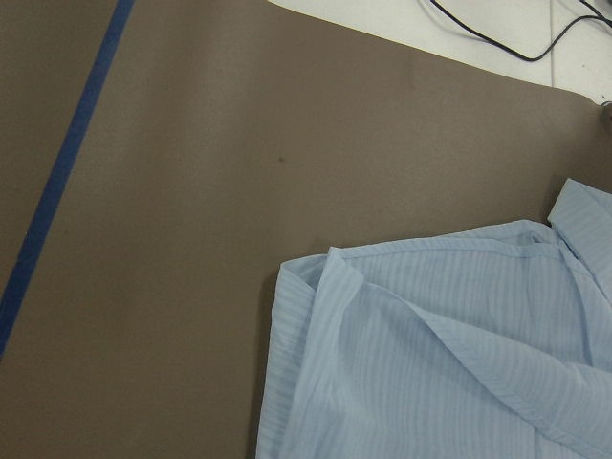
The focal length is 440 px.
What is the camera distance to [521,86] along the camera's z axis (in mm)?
342

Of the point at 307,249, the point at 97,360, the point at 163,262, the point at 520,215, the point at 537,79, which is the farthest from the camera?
the point at 537,79

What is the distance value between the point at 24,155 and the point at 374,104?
0.218 m

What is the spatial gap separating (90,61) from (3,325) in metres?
0.161

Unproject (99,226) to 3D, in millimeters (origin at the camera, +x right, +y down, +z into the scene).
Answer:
(-114, -3, 246)

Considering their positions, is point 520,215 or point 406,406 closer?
point 406,406

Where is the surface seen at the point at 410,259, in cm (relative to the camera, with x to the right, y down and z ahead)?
(6.6, 1.7, 28.0)

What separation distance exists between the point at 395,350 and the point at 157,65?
9.01 inches

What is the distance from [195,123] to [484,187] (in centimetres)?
19.8

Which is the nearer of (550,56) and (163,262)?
(163,262)

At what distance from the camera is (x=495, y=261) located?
29.3cm

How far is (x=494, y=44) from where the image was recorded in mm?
491

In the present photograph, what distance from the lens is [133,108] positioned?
27.0 cm

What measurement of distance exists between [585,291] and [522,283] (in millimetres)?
48

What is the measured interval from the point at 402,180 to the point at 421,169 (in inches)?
0.67

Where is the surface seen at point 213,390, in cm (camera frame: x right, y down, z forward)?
(-4.9, 8.3, 23.4)

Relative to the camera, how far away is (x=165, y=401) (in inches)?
8.97

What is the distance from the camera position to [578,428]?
0.885 ft

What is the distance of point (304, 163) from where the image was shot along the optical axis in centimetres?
28.4

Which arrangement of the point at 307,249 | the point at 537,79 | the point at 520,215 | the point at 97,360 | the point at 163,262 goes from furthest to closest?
the point at 537,79 > the point at 520,215 > the point at 307,249 > the point at 163,262 > the point at 97,360

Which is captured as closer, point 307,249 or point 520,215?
point 307,249

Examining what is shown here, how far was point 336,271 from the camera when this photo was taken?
0.876 feet

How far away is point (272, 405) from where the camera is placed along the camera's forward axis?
0.780ft
